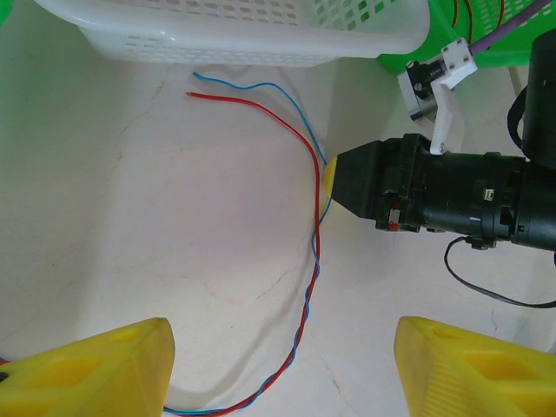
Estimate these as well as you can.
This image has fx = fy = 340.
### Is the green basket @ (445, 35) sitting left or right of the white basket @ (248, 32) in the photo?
right

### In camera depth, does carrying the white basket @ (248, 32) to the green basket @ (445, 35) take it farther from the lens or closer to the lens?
farther

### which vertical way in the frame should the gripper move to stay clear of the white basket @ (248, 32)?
down

